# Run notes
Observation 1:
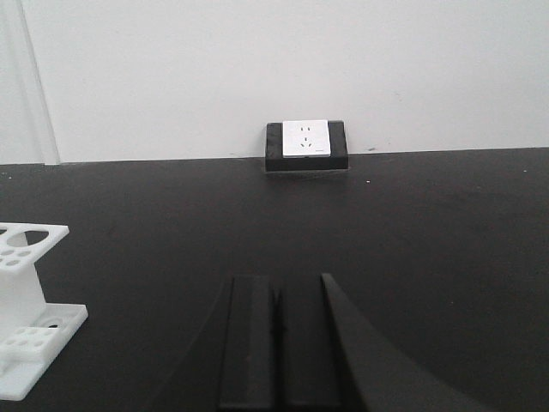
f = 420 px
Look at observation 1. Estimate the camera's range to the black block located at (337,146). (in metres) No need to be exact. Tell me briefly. Depth: 0.75 meters.
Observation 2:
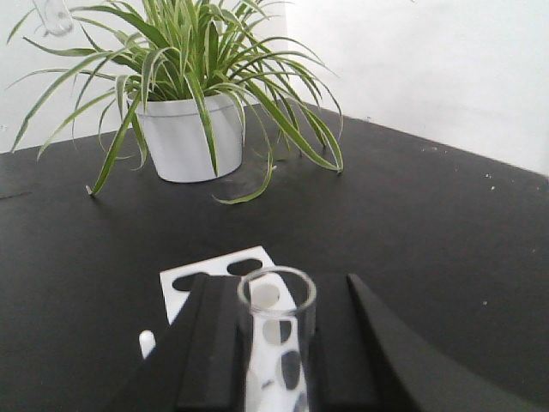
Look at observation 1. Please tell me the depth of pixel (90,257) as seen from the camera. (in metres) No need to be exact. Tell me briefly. Estimated at 0.49 meters.
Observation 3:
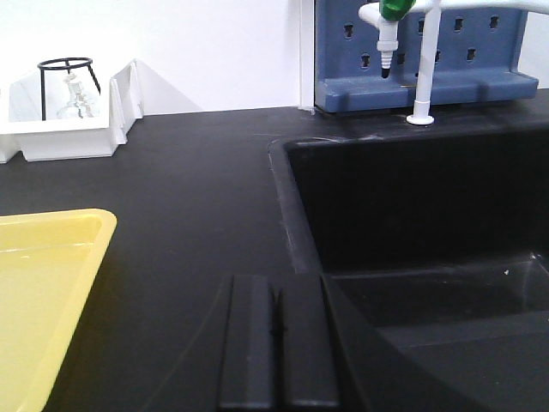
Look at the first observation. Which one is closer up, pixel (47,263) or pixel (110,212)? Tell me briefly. Pixel (47,263) is nearer.
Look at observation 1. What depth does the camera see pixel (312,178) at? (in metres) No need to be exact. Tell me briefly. It's roughly 0.68 meters from the lens.
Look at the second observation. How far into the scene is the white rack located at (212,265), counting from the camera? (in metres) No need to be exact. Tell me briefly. Estimated at 0.28 meters.
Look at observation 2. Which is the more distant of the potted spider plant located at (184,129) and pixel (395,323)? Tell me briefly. the potted spider plant located at (184,129)
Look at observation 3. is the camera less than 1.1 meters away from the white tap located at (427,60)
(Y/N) Y.
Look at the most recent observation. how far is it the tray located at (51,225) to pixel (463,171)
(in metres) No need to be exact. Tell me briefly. Looks like 0.60 meters.
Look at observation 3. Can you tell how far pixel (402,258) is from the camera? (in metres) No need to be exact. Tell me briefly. Roughly 0.75 meters.
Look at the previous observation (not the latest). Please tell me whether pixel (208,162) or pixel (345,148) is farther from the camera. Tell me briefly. Pixel (345,148) is further.
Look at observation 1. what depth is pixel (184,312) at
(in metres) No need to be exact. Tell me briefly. About 0.39 meters.
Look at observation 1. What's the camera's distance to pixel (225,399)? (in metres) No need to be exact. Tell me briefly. Estimated at 0.07 meters.
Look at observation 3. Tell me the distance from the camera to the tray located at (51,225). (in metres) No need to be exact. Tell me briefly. It's roughly 0.42 meters from the lens.
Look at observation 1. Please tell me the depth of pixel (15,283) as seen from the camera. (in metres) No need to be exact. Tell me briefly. About 0.35 meters.
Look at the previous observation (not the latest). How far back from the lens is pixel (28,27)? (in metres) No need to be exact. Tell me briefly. It's about 0.84 meters away.
